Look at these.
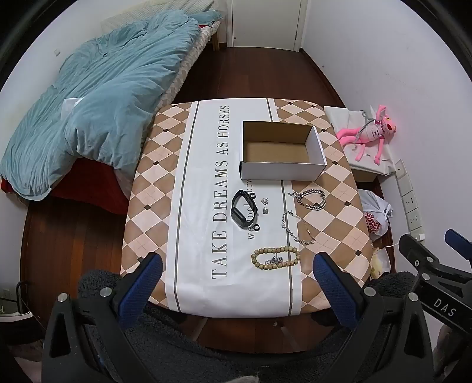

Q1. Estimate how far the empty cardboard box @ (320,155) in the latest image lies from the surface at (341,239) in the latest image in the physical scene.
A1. Roughly 18.7 centimeters in a straight line.

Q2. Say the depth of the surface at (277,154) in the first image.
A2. 42.5 centimeters.

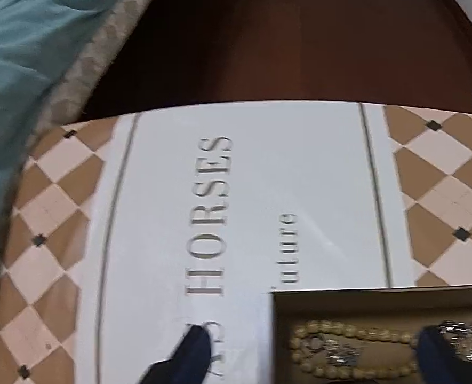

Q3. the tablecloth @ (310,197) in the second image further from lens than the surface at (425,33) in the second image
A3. no

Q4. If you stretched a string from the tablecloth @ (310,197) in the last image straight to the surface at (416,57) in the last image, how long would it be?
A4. They're about 106.3 centimeters apart.

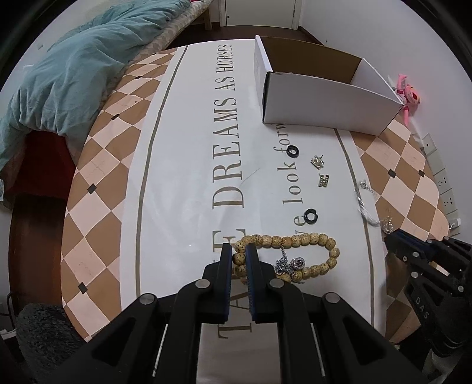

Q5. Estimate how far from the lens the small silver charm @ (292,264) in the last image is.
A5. Approximately 13.9 centimeters.

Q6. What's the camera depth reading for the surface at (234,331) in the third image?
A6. That's 12.0 centimeters.

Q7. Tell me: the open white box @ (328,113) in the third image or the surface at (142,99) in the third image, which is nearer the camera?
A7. The open white box @ (328,113) in the third image is closer to the camera.

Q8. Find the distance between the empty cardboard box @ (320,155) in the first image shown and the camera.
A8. The depth is 35.2 centimeters.

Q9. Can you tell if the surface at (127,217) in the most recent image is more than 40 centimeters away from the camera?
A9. no

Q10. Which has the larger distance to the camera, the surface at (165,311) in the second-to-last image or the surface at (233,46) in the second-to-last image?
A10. That would be the surface at (233,46) in the second-to-last image.

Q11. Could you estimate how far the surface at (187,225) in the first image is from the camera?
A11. That's 35.8 centimeters.

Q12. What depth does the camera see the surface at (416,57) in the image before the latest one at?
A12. It's about 99.3 centimeters away.

